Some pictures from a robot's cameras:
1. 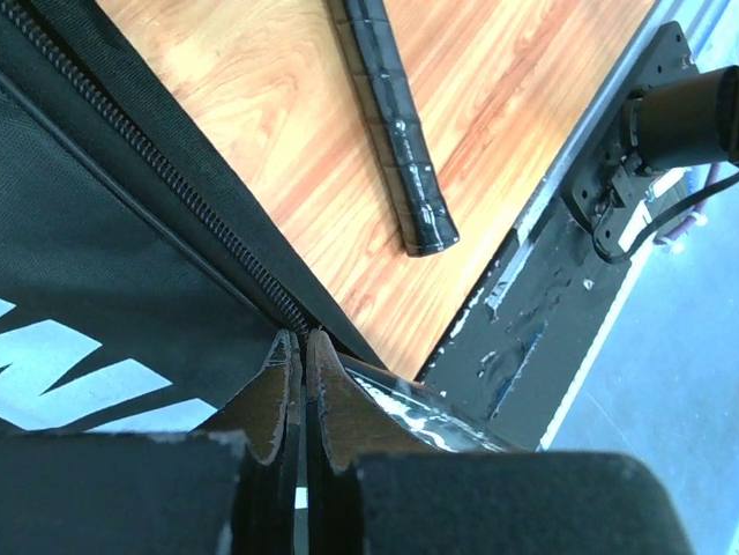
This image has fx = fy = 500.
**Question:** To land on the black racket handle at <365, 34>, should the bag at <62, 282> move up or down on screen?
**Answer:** up

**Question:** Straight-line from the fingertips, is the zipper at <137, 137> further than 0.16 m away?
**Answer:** no

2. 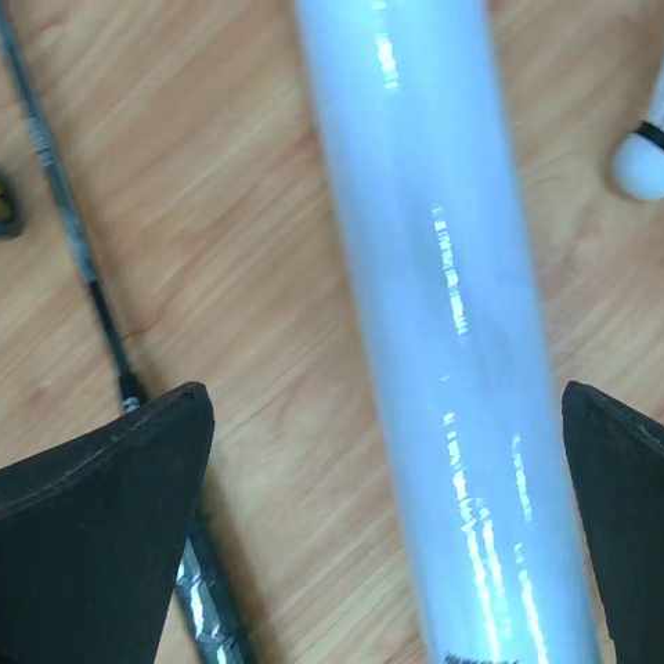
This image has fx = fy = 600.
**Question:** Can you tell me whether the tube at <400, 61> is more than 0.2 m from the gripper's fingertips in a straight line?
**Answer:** no

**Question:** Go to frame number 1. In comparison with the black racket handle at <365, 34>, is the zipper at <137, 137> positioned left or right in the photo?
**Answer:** left

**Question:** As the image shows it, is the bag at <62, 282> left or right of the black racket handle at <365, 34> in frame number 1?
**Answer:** left

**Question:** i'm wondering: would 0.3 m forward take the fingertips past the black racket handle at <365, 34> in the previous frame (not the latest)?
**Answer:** yes

